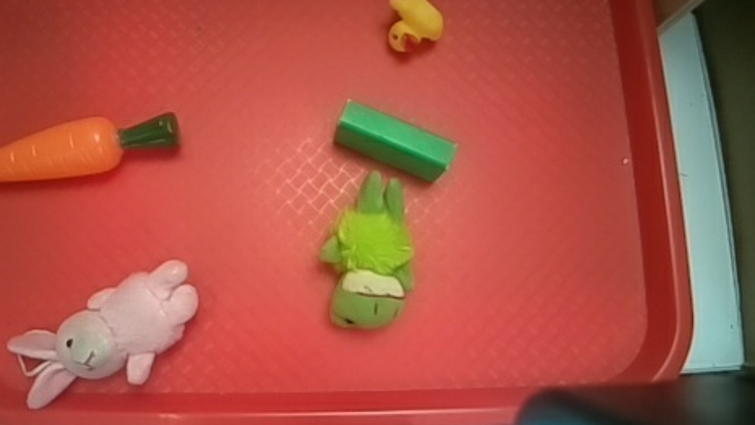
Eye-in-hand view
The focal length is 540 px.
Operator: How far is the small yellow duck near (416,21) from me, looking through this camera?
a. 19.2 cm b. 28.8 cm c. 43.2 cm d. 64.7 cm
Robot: b
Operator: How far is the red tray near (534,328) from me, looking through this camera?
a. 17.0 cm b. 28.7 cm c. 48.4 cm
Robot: b
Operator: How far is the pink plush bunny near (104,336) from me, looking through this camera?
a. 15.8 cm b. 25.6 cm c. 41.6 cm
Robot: b
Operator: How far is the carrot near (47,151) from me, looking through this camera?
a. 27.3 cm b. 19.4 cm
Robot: a
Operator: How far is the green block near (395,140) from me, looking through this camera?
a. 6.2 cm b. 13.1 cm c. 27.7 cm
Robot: c
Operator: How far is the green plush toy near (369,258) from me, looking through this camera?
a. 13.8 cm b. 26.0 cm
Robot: b
